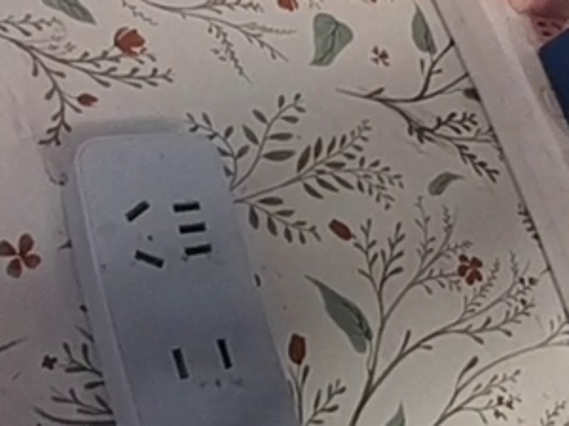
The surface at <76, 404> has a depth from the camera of 16.7 centimetres.
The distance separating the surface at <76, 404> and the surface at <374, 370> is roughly 10.1 centimetres.
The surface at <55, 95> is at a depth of 20.0 centimetres.
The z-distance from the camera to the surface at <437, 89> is 29.1 centimetres.
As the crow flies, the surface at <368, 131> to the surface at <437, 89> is 5.4 centimetres.
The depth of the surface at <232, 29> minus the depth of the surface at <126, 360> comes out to 9.5 centimetres.
